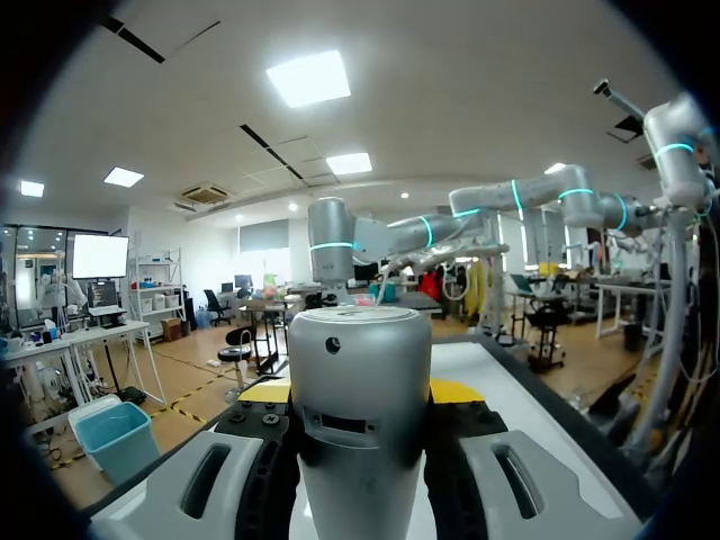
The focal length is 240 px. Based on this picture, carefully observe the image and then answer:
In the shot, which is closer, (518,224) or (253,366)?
(253,366)

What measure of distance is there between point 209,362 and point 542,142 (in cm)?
523.6

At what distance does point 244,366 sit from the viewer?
229.5 cm

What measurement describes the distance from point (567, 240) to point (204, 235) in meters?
8.416

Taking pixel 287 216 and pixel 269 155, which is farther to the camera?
pixel 287 216

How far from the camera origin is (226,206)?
412.7 cm

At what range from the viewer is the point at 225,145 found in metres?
2.148

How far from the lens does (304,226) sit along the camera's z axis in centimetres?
534.6

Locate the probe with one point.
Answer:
(360, 416)

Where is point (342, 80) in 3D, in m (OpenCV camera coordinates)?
(-0.188, -1.624, 1.447)

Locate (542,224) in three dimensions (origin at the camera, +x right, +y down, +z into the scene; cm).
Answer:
(366.9, -111.5, 384.4)

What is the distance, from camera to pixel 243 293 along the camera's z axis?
4693mm

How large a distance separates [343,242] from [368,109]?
2168 mm

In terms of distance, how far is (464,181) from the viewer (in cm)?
378.7

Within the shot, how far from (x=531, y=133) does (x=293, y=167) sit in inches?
131.08

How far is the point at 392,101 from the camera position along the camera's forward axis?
1.838 meters

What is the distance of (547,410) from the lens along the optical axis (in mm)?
285

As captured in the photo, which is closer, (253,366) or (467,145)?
(253,366)
